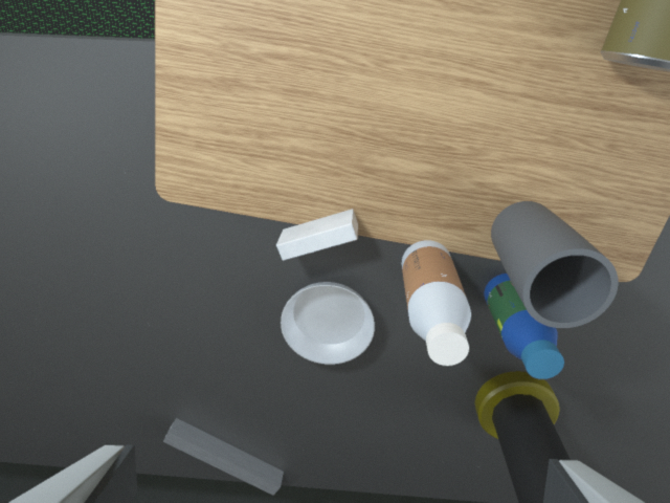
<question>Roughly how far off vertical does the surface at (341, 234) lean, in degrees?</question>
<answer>90</answer>
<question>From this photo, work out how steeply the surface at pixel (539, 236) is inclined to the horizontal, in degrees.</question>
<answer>89</answer>
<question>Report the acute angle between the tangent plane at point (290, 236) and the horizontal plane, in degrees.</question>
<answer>89</answer>
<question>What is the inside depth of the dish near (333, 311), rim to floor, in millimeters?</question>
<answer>22</answer>
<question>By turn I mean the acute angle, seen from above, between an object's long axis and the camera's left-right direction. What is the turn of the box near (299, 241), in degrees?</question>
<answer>19</answer>
